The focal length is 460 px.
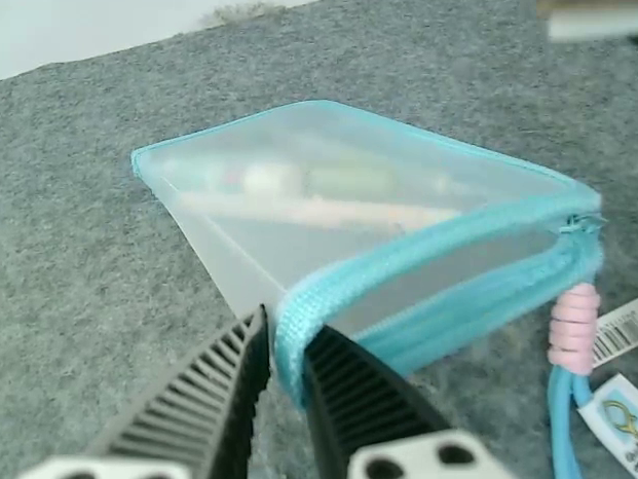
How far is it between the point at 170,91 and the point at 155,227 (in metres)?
0.12

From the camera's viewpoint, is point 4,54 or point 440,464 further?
point 4,54

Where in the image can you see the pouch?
(333,214)

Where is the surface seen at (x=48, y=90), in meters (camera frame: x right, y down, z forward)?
(-0.194, -0.106, 0.336)

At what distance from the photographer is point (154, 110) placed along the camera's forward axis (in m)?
0.31

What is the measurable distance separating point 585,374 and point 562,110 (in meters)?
0.15

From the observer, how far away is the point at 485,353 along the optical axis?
0.19 m

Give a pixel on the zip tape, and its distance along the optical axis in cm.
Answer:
(425, 256), 12.2 cm

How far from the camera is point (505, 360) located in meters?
0.18

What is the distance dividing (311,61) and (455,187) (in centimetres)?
16.7

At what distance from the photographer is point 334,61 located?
0.33m

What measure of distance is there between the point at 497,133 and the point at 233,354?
8.62 inches

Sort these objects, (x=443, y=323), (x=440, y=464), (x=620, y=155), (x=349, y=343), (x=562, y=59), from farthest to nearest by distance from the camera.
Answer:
(x=562, y=59) > (x=620, y=155) > (x=443, y=323) > (x=349, y=343) > (x=440, y=464)

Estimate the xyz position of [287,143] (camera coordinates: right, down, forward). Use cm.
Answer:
(-1.8, -5.4, 25.9)

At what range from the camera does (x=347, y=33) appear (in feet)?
1.13

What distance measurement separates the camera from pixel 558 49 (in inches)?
11.44

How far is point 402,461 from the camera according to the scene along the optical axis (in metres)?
0.07

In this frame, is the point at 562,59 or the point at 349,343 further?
the point at 562,59

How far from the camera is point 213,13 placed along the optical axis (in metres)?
0.36
